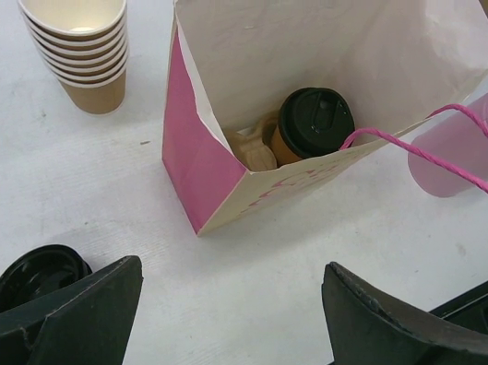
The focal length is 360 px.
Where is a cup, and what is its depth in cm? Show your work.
Location: (315, 122)
Edge pixels: (275, 131), (350, 112)
Size in pixels = √((350 − 275)² + (131 − 112)²) = 77 px
True size ≈ 8.6 cm
Distance from the camera = focal length × true size ÷ size in pixels = 360 × 8.6 ÷ 77 = 40.2 cm
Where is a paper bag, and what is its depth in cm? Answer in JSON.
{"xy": [401, 59], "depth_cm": 32.3}
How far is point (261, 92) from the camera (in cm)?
38.4
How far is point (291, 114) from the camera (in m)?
0.39
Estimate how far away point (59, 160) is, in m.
0.44
